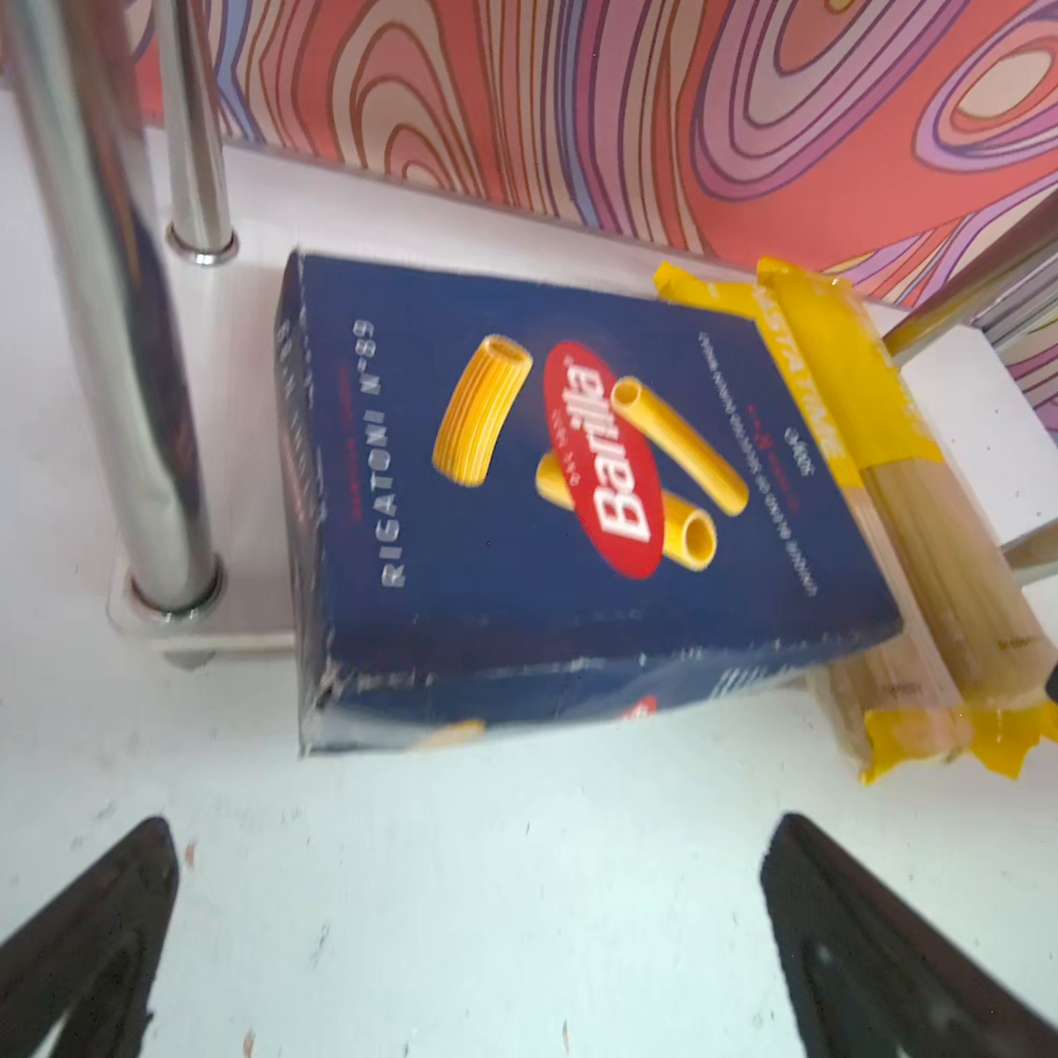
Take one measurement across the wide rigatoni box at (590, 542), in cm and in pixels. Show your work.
Physical span ≈ 14.9 cm
Endpoints: (572, 289), (603, 716)
Span in the image = sqrt((603 - 572)^2 + (716 - 289)^2) = 428 px
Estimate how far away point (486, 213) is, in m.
0.49
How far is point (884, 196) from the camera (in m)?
0.56
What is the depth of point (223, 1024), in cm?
20.6
